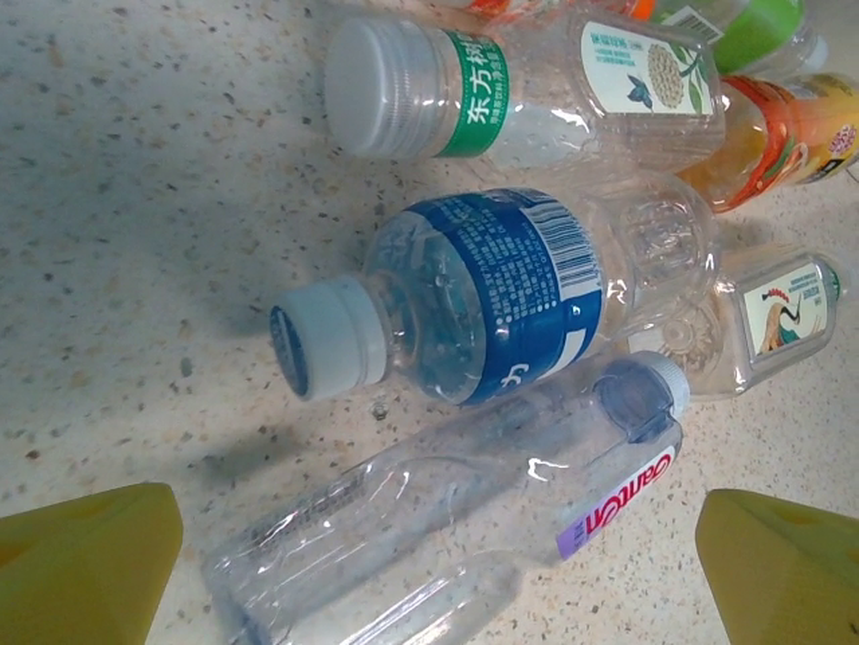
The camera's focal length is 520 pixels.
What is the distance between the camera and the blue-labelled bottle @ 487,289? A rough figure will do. 133 mm.
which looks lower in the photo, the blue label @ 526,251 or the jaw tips The jaw tips.
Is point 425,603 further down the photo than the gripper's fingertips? Yes.
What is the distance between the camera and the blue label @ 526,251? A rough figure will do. 141 mm.
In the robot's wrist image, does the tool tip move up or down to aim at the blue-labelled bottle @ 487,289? Up.
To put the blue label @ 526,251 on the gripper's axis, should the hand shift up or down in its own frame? Up.
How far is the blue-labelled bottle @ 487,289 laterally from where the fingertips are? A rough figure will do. Right 13 mm.
